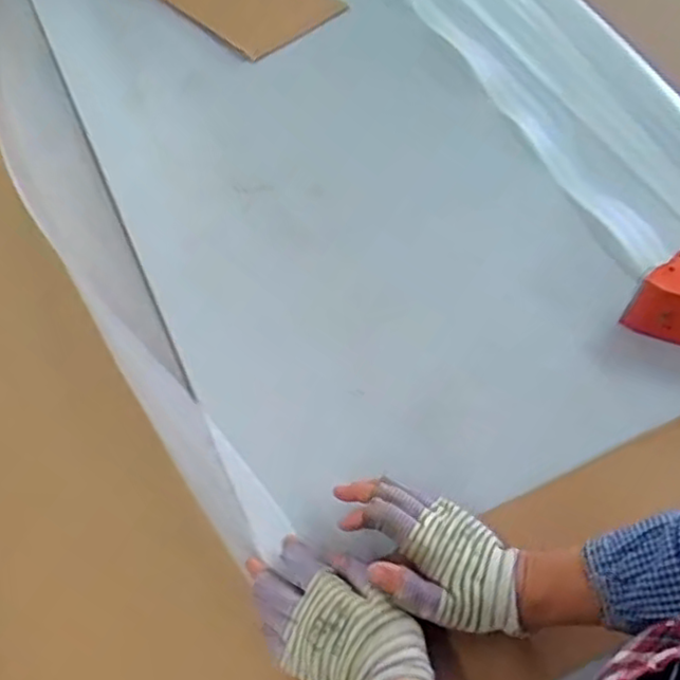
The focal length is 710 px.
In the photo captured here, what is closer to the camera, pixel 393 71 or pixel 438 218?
pixel 438 218

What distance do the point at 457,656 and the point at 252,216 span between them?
1.605ft

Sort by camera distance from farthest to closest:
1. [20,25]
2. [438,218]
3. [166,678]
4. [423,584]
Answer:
[20,25]
[438,218]
[166,678]
[423,584]

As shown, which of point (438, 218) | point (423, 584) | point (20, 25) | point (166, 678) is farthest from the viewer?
point (20, 25)

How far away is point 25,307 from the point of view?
942mm

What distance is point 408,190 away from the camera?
80.7 centimetres

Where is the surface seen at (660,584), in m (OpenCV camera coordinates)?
(0.206, 0.158, 0.465)

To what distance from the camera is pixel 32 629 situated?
735 millimetres

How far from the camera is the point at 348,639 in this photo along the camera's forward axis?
481mm

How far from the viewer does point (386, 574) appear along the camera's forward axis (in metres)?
0.499

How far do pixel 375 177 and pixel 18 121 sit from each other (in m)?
0.430

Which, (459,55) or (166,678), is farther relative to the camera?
(459,55)

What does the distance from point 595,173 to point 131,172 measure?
53.1 centimetres

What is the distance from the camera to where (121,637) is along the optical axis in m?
0.706

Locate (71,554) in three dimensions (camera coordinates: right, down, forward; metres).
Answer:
(-0.291, 0.232, 0.744)

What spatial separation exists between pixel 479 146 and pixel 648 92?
21.0 cm

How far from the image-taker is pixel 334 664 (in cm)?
48.5

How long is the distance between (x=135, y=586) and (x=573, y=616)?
0.431 metres

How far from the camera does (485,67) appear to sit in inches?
37.11

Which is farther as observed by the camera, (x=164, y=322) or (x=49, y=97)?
(x=49, y=97)

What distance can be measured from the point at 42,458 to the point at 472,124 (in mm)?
662

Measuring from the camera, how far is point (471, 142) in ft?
2.833

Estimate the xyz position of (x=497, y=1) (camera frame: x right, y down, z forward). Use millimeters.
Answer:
(216, -469, 1021)
